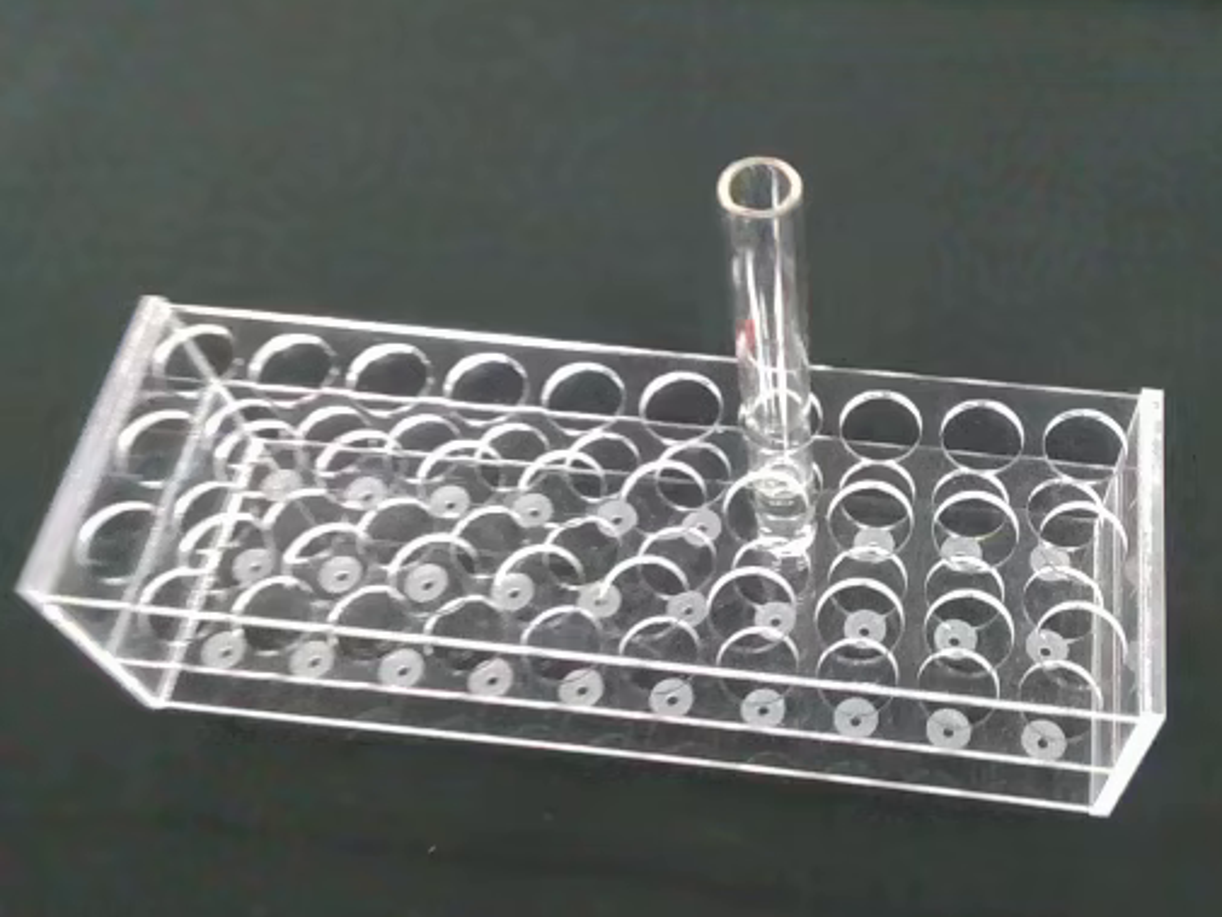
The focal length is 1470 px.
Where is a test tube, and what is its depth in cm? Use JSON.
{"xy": [761, 189], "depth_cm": 28.9}
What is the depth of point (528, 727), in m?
0.386
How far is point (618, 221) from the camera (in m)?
0.475
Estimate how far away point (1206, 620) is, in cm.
39.8
